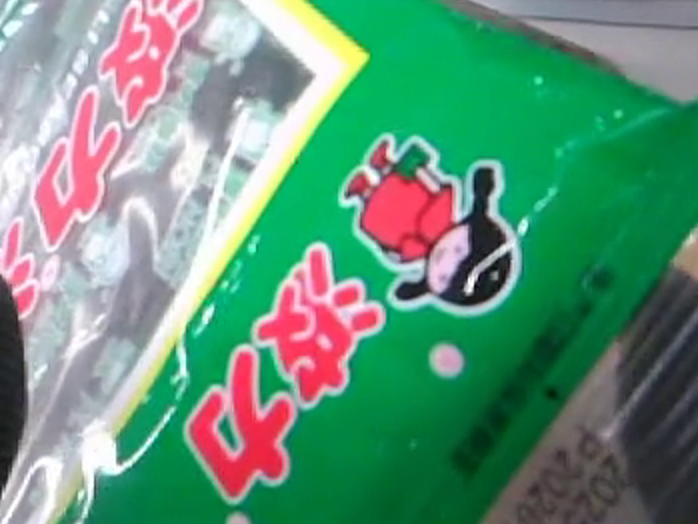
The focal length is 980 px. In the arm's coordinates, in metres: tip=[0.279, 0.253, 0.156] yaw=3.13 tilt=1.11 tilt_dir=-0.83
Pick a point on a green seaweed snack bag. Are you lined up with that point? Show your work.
Green seaweed snack bag: at (269, 205)
Spot straight below the gripper: (318, 400)
Error right in the image ≈ 0.000 m
Error up in the image ≈ 0.023 m
Image right, in the arm's axes = (cos(yaw), sin(yaw)) = (cos(3.13), sin(3.13)) = (-1.000, 0.012)
Image up, in the arm's axes = (-sin(yaw), cos(yaw)) = (-0.012, -1.000)
Move = error right * image right + error up * image up = 0.000 * (-1.000, 0.012) + 0.023 * (-0.012, -1.000) = (0.000, -0.023) m
Goal = tip + move = (0.279, 0.253) + (0.000, -0.023) = (0.279, 0.230) m
Length of the move = sqrt(0.000^2 + (-0.023)^2) = 0.023 m
Lined up (within 0.02 m)? 0.023 >= 0.02, so no
